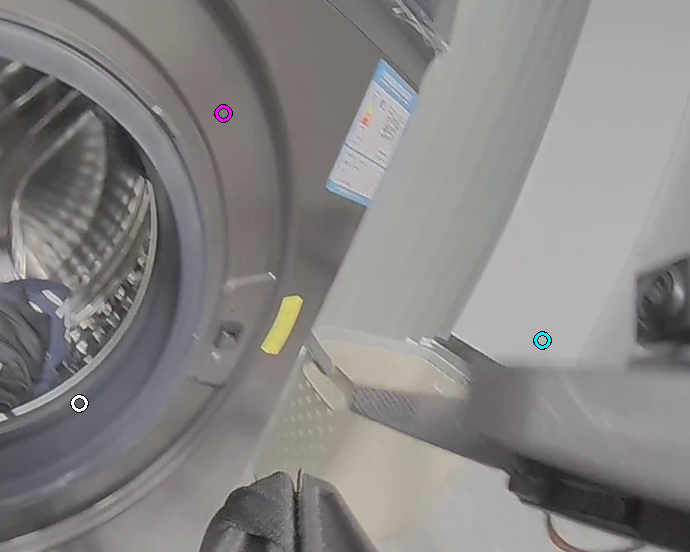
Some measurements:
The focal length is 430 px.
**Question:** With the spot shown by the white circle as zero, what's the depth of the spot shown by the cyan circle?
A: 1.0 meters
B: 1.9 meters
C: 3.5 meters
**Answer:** B: 1.9 meters

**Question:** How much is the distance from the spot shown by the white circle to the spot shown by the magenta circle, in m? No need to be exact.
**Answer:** 0.3 meters

